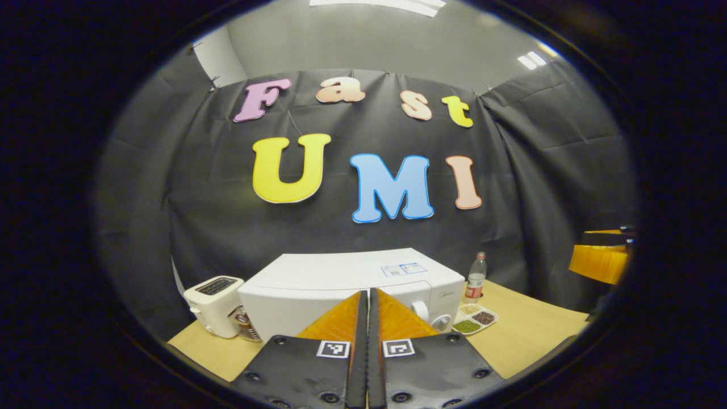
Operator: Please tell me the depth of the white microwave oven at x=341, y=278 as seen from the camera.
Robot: approx. 330 millimetres
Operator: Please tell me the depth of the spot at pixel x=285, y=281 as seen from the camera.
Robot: approx. 304 millimetres
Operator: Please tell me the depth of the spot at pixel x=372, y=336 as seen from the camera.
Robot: approx. 77 millimetres
